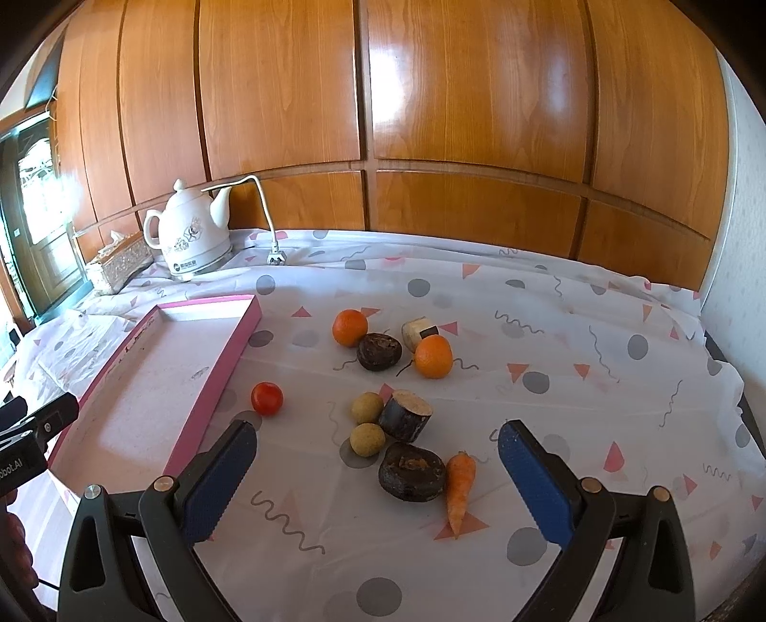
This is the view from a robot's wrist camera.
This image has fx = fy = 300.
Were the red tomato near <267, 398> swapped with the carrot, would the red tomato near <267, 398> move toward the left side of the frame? No.
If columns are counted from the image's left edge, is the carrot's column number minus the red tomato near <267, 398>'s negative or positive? Positive.
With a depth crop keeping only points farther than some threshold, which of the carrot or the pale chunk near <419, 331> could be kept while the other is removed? The pale chunk.
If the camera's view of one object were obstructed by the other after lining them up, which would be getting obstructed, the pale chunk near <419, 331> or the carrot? The pale chunk.
